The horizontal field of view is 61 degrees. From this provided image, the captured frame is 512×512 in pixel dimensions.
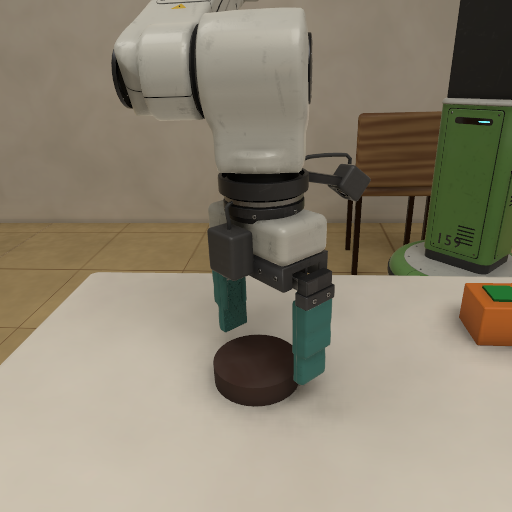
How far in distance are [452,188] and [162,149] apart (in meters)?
2.225

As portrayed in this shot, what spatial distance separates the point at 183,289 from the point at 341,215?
2.575 metres

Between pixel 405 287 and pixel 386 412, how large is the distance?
0.235 m

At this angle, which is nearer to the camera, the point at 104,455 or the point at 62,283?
the point at 104,455

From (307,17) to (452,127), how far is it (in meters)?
1.840

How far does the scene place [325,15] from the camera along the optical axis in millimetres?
2559

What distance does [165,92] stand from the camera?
291 mm

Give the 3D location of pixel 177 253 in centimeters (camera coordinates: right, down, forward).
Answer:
(-47.8, -1.5, 264.8)

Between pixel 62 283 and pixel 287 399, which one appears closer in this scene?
pixel 287 399

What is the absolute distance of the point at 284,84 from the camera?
0.896ft

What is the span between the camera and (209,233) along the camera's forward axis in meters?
0.332

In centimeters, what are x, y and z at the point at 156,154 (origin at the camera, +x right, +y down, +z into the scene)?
(-68.2, -69.5, 298.3)

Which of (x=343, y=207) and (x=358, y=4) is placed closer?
(x=358, y=4)

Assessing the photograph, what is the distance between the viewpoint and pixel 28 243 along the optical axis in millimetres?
2886

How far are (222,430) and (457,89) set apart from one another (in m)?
1.052

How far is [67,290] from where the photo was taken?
2.245 meters

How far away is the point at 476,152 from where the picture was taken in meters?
1.070

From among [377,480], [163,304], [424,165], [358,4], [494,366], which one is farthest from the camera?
[358,4]

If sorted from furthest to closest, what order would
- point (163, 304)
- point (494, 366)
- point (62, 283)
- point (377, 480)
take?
1. point (62, 283)
2. point (163, 304)
3. point (494, 366)
4. point (377, 480)

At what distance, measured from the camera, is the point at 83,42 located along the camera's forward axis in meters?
2.738

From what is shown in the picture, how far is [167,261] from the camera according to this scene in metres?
2.543

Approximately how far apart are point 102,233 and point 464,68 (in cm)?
253.3

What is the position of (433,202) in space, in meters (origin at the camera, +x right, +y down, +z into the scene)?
(0.489, -0.147, 1.198)
